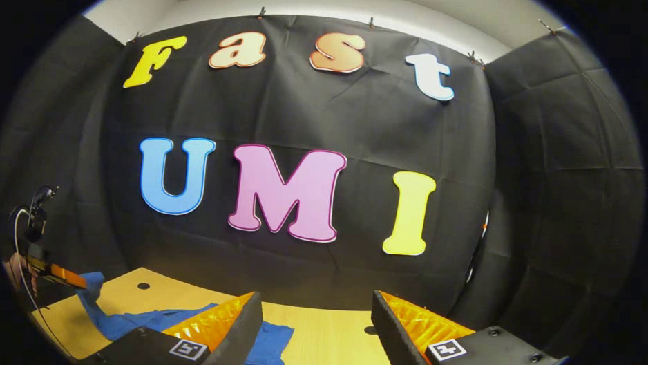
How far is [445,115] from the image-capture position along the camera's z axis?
0.737 meters

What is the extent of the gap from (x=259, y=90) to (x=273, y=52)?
21.8 centimetres

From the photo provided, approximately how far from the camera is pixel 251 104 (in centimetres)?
68.2

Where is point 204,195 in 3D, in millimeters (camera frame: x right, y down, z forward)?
(-391, 41, 648)

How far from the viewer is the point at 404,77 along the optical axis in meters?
0.745

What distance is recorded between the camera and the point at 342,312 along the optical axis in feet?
2.202

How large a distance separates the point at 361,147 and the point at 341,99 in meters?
0.206

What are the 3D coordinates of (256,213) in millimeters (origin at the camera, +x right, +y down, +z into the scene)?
(-206, 105, 649)

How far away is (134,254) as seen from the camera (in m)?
0.625

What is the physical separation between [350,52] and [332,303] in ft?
3.566

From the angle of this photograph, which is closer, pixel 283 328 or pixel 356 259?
pixel 283 328

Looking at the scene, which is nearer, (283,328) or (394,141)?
(283,328)

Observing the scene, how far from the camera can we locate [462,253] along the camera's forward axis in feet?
2.269

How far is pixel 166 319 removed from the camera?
0.394 meters

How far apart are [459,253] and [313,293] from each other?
1.879 feet

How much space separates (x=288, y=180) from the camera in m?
0.656

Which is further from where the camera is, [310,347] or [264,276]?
[264,276]
